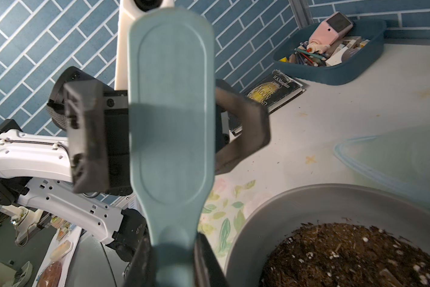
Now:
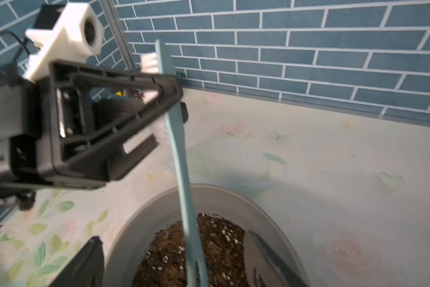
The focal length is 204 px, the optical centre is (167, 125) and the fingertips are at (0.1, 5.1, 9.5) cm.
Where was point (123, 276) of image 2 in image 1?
[257, 248]
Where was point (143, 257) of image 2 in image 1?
[283, 241]
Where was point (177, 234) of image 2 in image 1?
[331, 237]
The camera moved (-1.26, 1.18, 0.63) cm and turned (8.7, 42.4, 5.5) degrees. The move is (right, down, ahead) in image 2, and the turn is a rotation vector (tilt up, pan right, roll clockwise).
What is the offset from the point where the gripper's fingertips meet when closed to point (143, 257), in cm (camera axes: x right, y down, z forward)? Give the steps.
Same point in image 1: (283, 241)
Lens distortion: small
Without the rotation = (283, 241) rotated by (-8.7, -42.4, -5.5) degrees = (135, 263)
Disparity in x = 135 - 143 = -8 px, too small to triangulate
Depth ≈ 27.6 cm
Right of the camera ≈ -3.3 cm
Down from the camera ≈ 16.6 cm
From the fingertips = (right, down, depth) - fingertips = (-3.3, 16.6, 27.6) - (0.1, 5.1, 9.5) = (-3.4, 11.5, 18.1) cm
Between the fingers? no
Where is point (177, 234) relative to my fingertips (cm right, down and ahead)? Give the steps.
Same point in image 1: (331, 237)
Lens distortion: small
Without the rotation = (331, 237) rotated by (-8.7, -42.4, -5.5) degrees = (168, 240)
Disparity in x = 168 - 177 = -9 px, too small to triangulate
Depth ≈ 28.6 cm
Right of the camera ≈ 1.4 cm
Down from the camera ≈ 14.2 cm
From the fingertips = (right, down, depth) - fingertips = (1.4, 14.2, 28.6) - (0.1, 5.1, 9.5) = (1.3, 9.1, 19.1) cm
Between the fingers? no
